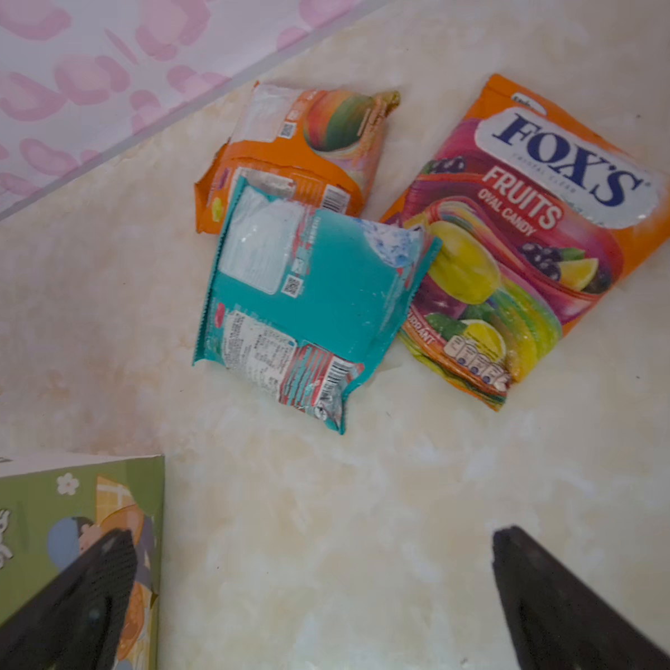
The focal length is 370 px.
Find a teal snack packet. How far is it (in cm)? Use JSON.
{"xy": [315, 277], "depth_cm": 23.5}
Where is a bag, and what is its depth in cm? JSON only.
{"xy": [546, 213], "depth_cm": 19.6}
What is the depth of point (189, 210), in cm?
35.6
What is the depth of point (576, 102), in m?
0.23
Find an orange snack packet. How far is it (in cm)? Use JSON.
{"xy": [304, 145], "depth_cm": 26.4}
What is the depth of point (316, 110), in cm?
26.8
